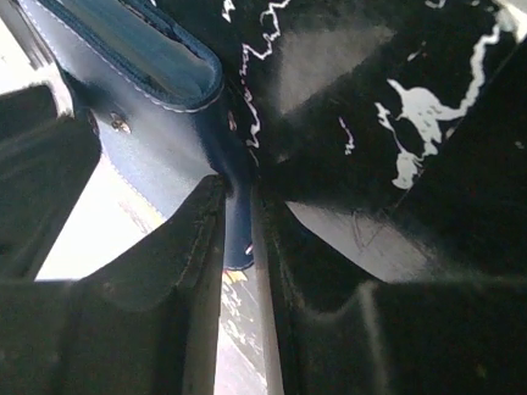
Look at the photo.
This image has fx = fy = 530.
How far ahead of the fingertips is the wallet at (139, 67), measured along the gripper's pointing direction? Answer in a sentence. The approach depth from the fingertips to the wallet at (139, 67) is about 0.9 cm.
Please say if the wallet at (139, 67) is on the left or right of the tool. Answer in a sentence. The wallet at (139, 67) lies to the gripper's left.
